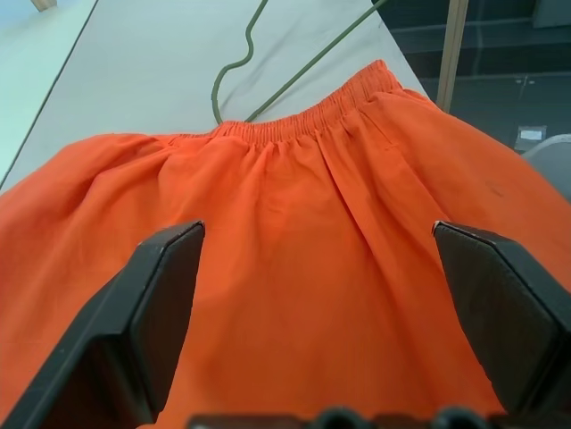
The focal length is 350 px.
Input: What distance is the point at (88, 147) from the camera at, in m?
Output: 0.243
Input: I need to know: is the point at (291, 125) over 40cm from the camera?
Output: No.
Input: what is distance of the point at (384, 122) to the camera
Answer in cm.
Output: 20.2
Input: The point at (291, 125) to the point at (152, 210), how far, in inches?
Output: 4.3
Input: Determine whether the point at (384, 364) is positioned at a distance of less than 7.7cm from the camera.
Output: No.
